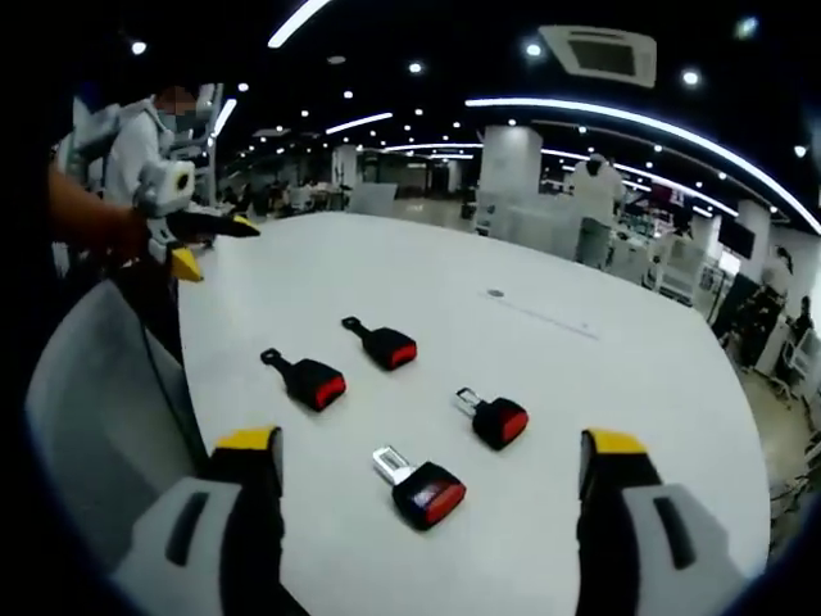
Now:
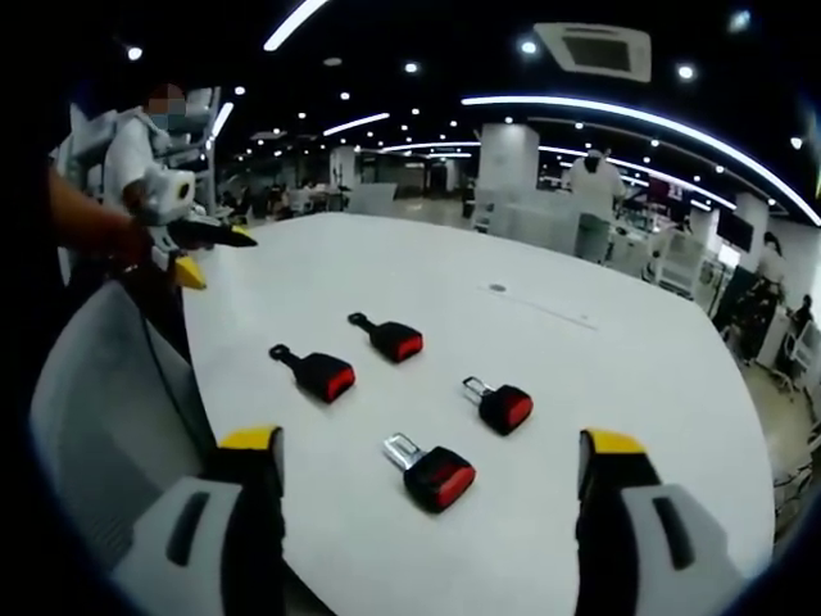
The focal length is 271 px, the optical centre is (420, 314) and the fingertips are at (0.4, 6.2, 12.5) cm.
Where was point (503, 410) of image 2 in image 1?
[497, 424]
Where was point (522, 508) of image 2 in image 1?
[513, 526]
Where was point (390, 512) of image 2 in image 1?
[379, 527]
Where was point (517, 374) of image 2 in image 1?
[512, 384]
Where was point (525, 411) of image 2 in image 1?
[520, 426]
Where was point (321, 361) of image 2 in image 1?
[311, 367]
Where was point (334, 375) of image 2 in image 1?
[324, 383]
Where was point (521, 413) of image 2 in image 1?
[515, 428]
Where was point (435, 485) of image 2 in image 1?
[424, 502]
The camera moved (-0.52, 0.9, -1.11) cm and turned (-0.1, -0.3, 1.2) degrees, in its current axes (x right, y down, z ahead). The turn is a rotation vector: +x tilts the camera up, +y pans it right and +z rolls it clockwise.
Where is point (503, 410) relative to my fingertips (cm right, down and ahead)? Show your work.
In image 1: (497, 424)
Lens distortion: too large to triangulate
Depth ≈ 25.6 cm
Right of the camera ≈ 8.5 cm
Down from the camera ≈ 9.8 cm
Offset = (right, down, depth) - fingertips = (8.5, 9.8, 25.6) - (0.4, 6.2, 12.5) = (8.1, 3.6, 13.1) cm
If I closed now, would that point be between the fingertips? no
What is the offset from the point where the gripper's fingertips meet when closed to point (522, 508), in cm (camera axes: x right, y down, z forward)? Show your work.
In image 1: (513, 526)
Lens distortion: too large to triangulate
Depth ≈ 18.0 cm
Right of the camera ≈ 9.0 cm
Down from the camera ≈ 17.1 cm
Offset = (right, down, depth) - fingertips = (9.0, 17.1, 18.0) - (0.4, 6.2, 12.5) = (8.6, 10.9, 5.5) cm
If I closed now, would that point be between the fingertips? no
